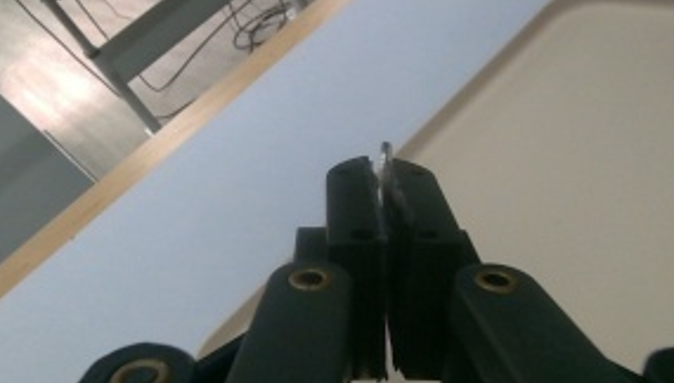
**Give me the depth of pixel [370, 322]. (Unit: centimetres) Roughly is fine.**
9 centimeters

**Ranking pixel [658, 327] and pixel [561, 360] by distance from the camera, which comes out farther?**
pixel [658, 327]

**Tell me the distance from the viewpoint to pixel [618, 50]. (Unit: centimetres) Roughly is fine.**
32 centimeters

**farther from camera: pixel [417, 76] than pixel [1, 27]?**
no

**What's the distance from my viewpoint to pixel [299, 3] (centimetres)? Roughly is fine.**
219 centimeters

